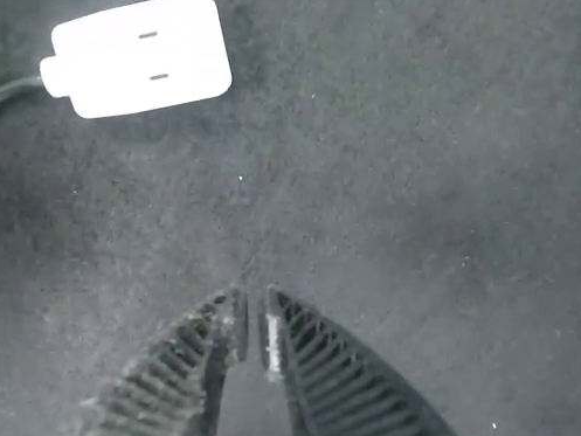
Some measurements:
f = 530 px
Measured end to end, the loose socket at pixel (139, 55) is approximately 5.6 cm.
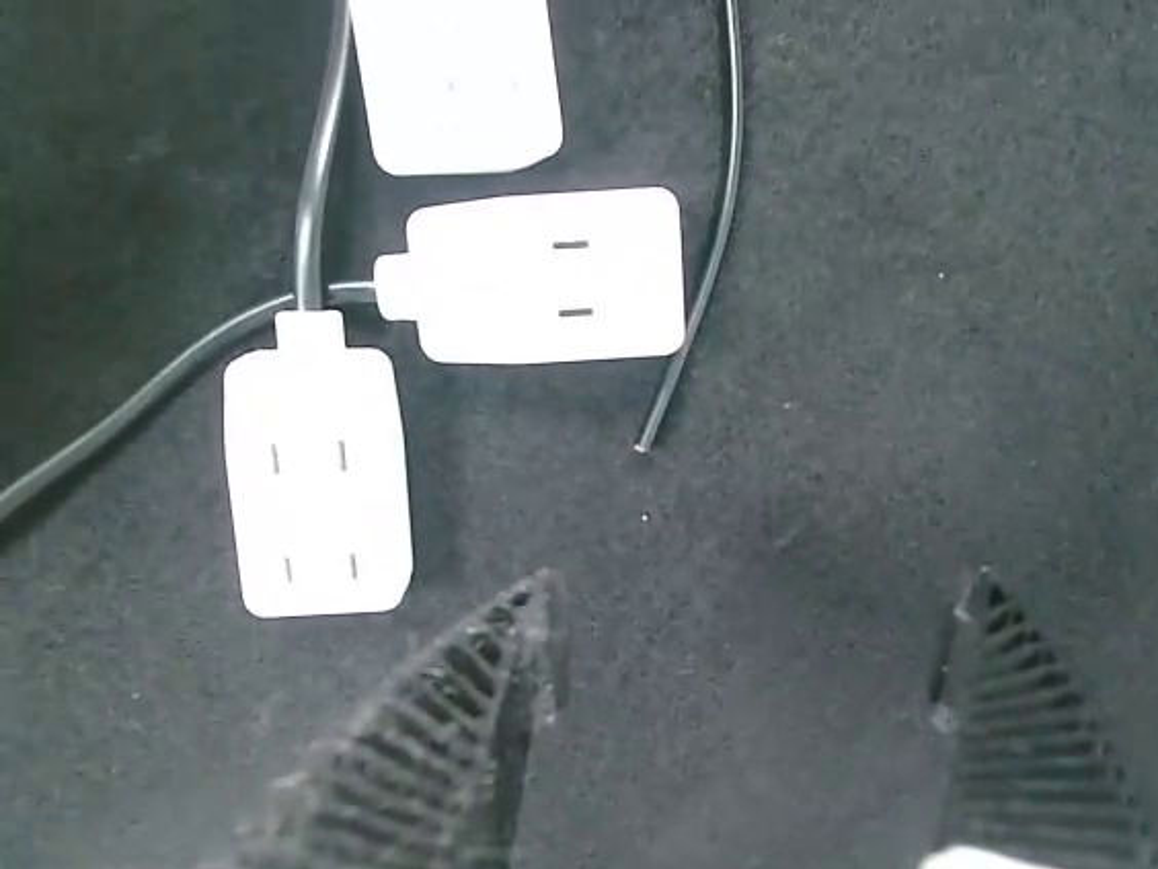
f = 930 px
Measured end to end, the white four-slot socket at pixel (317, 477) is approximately 5.6 cm.
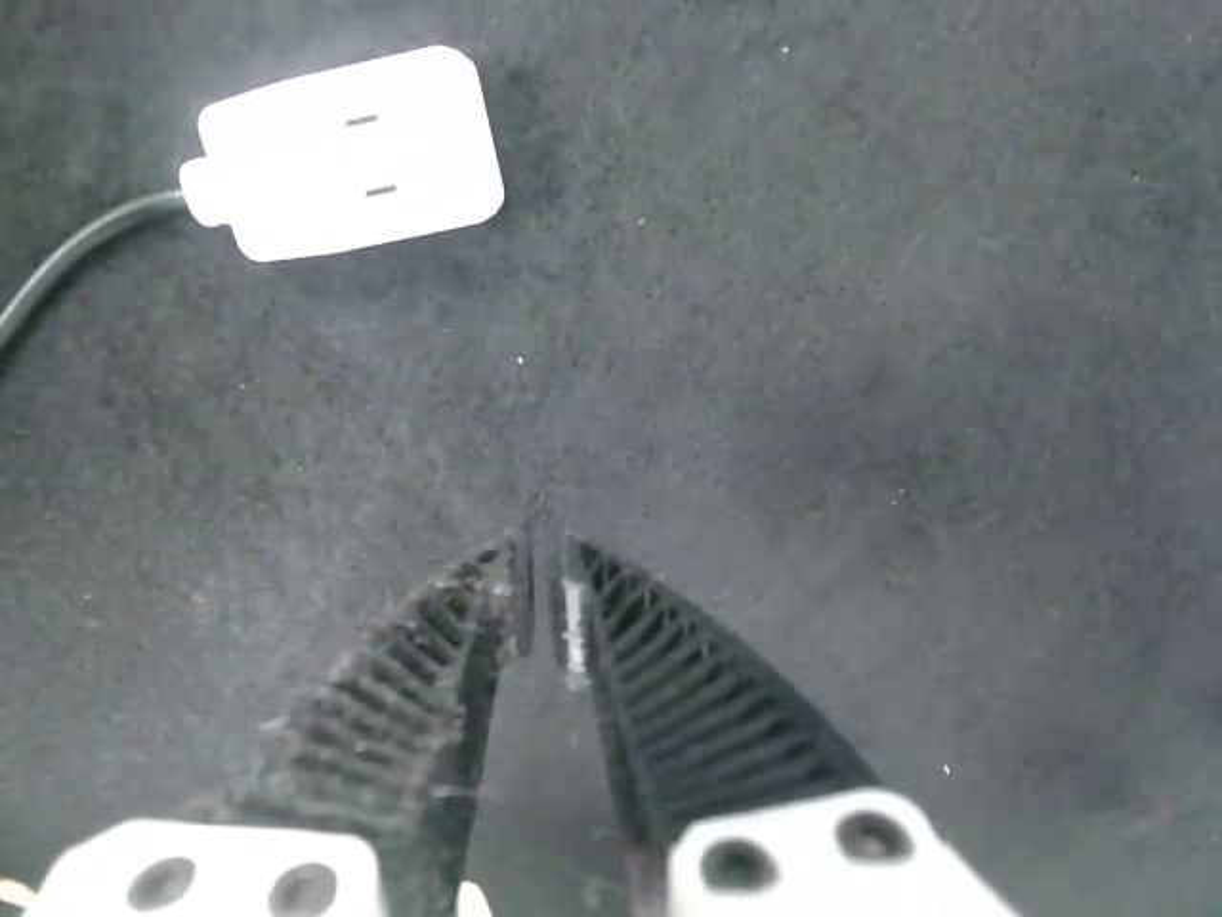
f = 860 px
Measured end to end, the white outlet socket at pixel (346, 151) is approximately 5.8 cm.
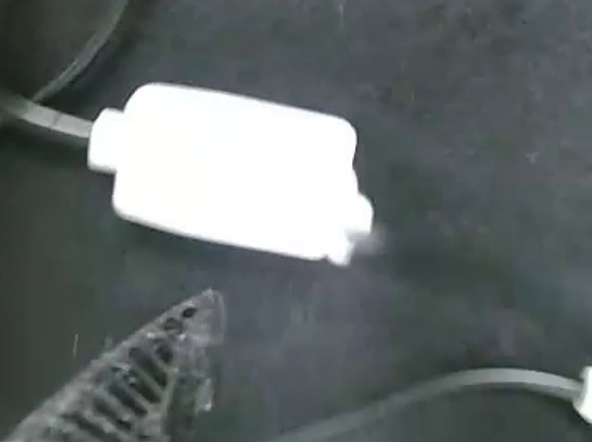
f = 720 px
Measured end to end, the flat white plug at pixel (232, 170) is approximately 6.3 cm.
